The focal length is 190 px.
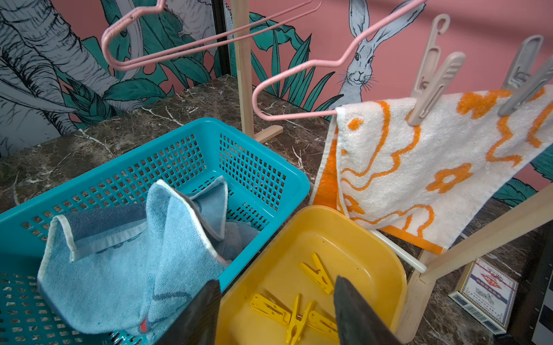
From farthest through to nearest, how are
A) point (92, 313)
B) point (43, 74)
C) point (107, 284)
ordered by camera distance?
point (43, 74)
point (107, 284)
point (92, 313)

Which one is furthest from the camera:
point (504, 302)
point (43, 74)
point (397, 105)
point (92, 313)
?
point (43, 74)

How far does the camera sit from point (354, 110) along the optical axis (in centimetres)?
17.5

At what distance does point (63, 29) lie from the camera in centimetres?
45.3

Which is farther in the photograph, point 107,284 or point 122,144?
point 122,144

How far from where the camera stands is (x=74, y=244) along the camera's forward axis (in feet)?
0.80

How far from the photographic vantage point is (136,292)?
23.2 centimetres

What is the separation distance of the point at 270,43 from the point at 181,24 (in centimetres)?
29.3

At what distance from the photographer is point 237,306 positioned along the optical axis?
247 millimetres

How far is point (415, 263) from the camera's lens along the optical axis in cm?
30.5

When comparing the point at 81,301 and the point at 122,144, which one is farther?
the point at 122,144

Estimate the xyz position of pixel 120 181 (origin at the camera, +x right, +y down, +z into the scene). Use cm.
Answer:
(-24.7, 1.3, 30.4)

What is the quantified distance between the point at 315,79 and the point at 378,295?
0.55m

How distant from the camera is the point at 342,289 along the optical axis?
8.3 cm

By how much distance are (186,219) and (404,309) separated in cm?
31.2

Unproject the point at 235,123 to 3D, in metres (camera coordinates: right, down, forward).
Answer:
(-0.119, -0.133, 0.572)

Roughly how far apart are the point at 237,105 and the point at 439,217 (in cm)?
57.9

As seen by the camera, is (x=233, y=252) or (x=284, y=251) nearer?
(x=233, y=252)

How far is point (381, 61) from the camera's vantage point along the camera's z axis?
1.591ft

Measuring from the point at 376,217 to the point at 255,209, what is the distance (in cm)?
20.8

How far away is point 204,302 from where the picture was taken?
0.07 metres

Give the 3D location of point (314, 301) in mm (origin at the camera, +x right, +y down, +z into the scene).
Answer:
(53, 169, 269)

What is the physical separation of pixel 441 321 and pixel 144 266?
1.377 ft
